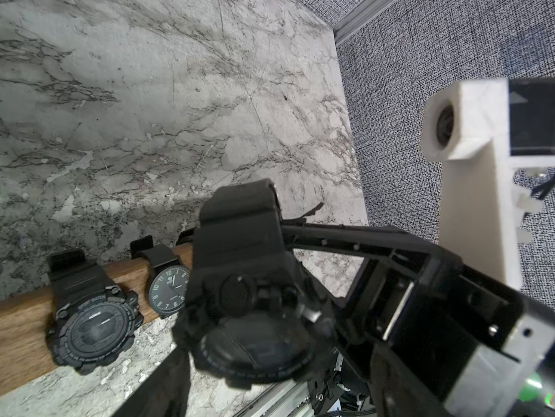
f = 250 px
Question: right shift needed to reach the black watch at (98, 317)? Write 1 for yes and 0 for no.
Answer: 0

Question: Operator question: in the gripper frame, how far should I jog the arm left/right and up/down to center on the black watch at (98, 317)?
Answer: left by 11.8 centimeters, down by 4.5 centimeters

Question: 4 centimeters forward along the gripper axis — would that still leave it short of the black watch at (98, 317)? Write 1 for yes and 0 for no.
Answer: 1

